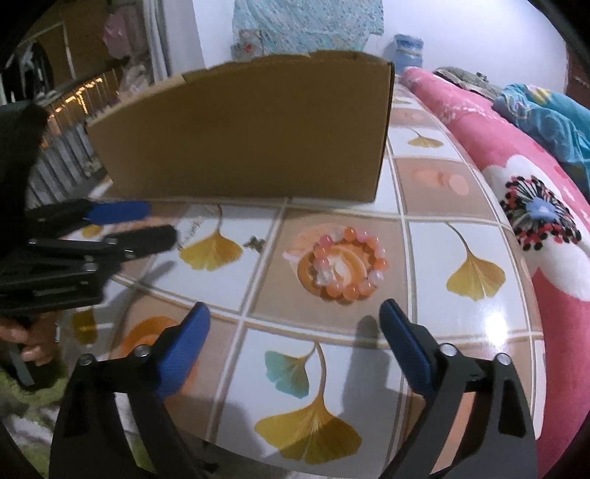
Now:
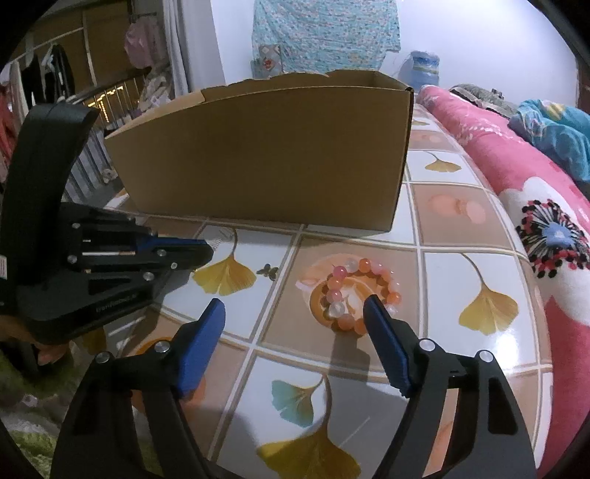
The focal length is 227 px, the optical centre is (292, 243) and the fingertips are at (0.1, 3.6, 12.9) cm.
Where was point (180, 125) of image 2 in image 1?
[162, 108]
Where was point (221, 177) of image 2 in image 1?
[204, 156]
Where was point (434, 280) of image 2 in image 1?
[419, 248]
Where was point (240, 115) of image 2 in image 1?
[222, 92]
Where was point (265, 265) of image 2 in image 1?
[251, 238]
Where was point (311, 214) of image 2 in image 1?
[294, 187]
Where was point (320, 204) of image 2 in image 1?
[304, 177]
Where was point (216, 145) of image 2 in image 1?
[198, 124]
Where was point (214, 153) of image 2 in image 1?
[197, 132]
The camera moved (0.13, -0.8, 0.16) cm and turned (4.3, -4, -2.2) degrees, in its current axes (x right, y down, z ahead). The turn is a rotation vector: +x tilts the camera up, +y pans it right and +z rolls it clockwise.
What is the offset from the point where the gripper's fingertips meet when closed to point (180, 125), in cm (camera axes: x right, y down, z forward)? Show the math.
Match in image 1: (162, 108)
Lens distortion: too large to triangulate
Estimated depth ≈ 14.6 cm
Right of the camera ≈ -8.9 cm
Down from the camera ≈ -9.4 cm
Offset = (right, down, depth) - fingertips = (-8.9, -9.4, 14.6) - (0.1, 3.6, 12.9) = (-9.0, -13.0, 1.7) cm
Would the fingertips close on that exact spot? no
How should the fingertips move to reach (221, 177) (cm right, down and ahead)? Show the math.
Match in image 1: (204, 156)
Lens distortion: too large to triangulate
Estimated depth ≈ 18.1 cm
Right of the camera ≈ -6.1 cm
Down from the camera ≈ -5.6 cm
Offset = (right, down, depth) - fingertips = (-6.1, -5.6, 18.1) - (0.1, 3.6, 12.9) = (-6.2, -9.2, 5.2) cm
Would the fingertips close on that exact spot? no
